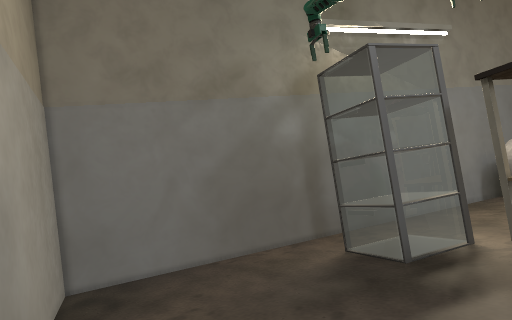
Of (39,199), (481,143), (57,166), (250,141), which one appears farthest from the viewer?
(481,143)

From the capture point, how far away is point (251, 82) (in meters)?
2.165

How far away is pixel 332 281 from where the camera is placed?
130.0 centimetres

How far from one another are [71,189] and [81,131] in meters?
0.288

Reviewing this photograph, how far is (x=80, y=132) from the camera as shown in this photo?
177.9cm

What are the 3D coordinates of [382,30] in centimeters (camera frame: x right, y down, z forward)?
(89.0, -91.1, 253.3)

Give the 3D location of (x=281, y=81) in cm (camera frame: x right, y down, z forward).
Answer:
(15.9, -48.9, 224.3)

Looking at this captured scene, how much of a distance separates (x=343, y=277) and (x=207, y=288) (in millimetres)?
540

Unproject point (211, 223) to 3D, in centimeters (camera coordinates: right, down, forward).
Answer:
(-24.4, 34.8, 197.2)

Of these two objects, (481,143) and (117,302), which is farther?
(481,143)

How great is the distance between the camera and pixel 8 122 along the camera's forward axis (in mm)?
1027

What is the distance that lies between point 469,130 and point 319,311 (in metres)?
2.416

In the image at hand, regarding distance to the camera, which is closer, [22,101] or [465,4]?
[22,101]

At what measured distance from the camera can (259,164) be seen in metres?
2.119

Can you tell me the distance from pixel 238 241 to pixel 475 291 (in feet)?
4.057

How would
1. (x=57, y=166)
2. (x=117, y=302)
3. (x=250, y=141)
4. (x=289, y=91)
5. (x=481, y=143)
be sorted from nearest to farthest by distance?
(x=117, y=302)
(x=57, y=166)
(x=250, y=141)
(x=289, y=91)
(x=481, y=143)

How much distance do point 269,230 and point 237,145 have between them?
1.731 feet

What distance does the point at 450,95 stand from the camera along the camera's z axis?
9.134ft

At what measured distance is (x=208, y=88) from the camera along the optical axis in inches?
81.04

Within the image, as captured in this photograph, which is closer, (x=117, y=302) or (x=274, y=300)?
(x=274, y=300)

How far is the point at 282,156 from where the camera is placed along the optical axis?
7.156 feet

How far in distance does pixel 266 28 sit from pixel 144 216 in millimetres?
1340

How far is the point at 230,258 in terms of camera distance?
6.526 ft
